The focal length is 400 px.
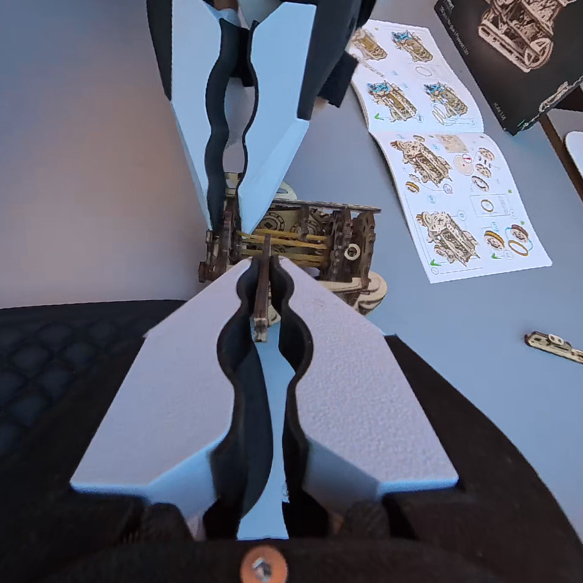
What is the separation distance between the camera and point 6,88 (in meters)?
0.261

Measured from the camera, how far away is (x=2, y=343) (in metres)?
0.187

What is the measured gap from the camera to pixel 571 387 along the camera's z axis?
1.074ft

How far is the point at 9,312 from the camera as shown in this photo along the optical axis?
19.5 centimetres

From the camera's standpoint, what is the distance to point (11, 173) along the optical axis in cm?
24.0

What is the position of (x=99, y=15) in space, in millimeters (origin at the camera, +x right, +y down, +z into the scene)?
(-154, -221, 314)

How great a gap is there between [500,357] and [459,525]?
28.9cm

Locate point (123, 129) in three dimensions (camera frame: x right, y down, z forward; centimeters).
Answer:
(-12.1, -11.6, 28.0)

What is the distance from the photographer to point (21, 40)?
28.0 centimetres

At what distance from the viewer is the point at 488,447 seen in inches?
2.81

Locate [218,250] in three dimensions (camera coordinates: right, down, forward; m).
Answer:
(-0.038, -0.021, 0.202)

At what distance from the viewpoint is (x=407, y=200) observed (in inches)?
13.49

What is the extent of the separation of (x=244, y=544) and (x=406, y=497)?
0.027 meters

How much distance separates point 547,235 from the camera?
393mm
